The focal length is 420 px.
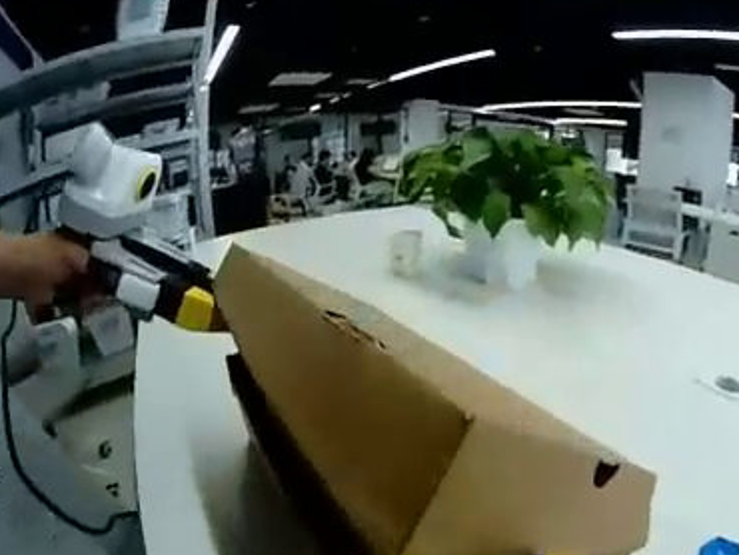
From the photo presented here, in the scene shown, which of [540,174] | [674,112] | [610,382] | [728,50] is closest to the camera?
[610,382]

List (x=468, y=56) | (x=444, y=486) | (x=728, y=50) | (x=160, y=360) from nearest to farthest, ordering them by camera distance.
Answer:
(x=444, y=486), (x=160, y=360), (x=728, y=50), (x=468, y=56)

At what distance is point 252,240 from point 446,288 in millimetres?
882

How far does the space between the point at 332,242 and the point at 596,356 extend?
0.898 metres

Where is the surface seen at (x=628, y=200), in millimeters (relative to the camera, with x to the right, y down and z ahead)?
(1976, -694, 2868)

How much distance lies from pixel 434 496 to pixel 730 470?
1.168 ft

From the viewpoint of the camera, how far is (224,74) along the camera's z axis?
17.698 ft

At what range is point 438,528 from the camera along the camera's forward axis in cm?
7.3

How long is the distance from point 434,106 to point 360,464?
660.3 centimetres

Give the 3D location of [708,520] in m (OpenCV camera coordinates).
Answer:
(0.241, 0.172, 0.196)

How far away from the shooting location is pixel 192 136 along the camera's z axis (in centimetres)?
195.7

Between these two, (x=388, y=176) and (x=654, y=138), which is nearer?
(x=654, y=138)

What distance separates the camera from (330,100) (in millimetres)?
6257

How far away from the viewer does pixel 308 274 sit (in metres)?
0.913

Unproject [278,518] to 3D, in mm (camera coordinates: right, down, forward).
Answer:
(-76, 170, 272)

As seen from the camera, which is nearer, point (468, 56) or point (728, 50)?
point (728, 50)

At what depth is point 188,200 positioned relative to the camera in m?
2.347

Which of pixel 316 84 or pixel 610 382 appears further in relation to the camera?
pixel 316 84

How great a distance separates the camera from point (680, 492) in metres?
0.231

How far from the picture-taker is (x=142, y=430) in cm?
39.8

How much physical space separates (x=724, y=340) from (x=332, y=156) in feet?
20.317

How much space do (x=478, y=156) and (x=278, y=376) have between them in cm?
55.4

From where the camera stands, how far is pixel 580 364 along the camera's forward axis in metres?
0.450
